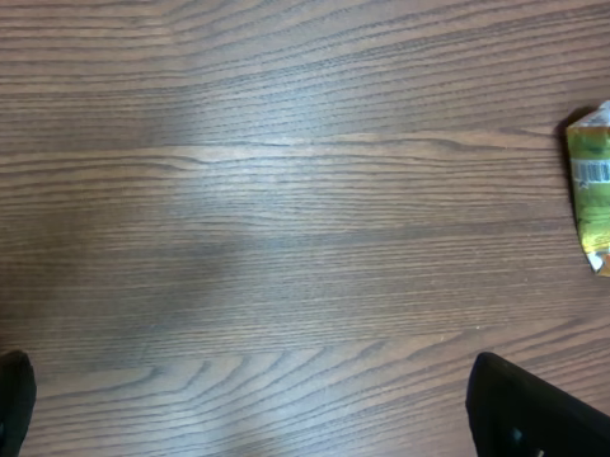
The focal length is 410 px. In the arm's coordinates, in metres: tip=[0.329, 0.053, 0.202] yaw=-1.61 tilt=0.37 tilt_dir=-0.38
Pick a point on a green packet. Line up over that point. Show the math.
Green packet: at (608, 137)
Spot straight below the gripper: (206, 243)
Offset right in the image ≈ 0.290 m
Offset up in the image ≈ 0.079 m
Image right, in the arm's axes = (cos(yaw), sin(yaw)) = (cos(-1.61), sin(-1.61)) = (-0.039, -0.999)
Image up, in the arm's axes = (-sin(yaw), cos(yaw)) = (0.999, -0.039)
Move = offset right × image right + offset up × image up = 0.290 × (-0.039, -0.999) + 0.079 × (0.999, -0.039) = (0.068, -0.293) m
New position = tip + move = (0.329, 0.053) + (0.068, -0.293) = (0.397, -0.240) m
Length of the move = √(0.068² + (-0.293)²) = 0.301 m
Lined up already (within 0.02 m)? 0.301 ≥ 0.02, so no
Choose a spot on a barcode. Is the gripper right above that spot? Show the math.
Barcode: at (600, 172)
Spot straight below the gripper: (206, 243)
Offset right in the image ≈ 0.294 m
Offset up in the image ≈ 0.055 m
Image right, in the arm's axes = (cos(yaw), sin(yaw)) = (cos(-1.61), sin(-1.61)) = (-0.039, -0.999)
Image up, in the arm's axes = (-sin(yaw), cos(yaw)) = (0.999, -0.039)
Move = offset right × image right + offset up × image up = 0.294 × (-0.039, -0.999) + 0.055 × (0.999, -0.039) = (0.043, -0.296) m
New position = tip + move = (0.329, 0.053) + (0.043, -0.296) = (0.372, -0.243) m
Length of the move = √(0.043² + (-0.296)²) = 0.299 m
Lined up (within 0.02 m)? 0.299 ≥ 0.02, so no
